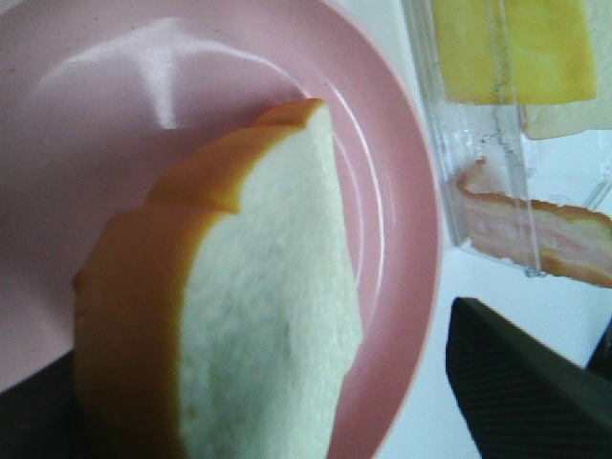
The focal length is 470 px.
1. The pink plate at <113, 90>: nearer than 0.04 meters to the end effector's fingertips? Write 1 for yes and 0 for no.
0
